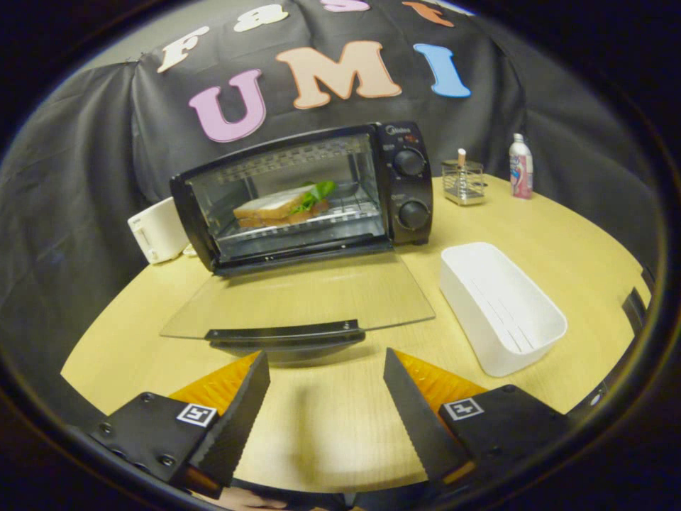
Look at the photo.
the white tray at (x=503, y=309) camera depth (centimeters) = 18.2
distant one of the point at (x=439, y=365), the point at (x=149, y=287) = point at (x=149, y=287)
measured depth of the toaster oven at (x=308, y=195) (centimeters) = 31.2
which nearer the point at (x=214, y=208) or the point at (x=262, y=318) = point at (x=262, y=318)
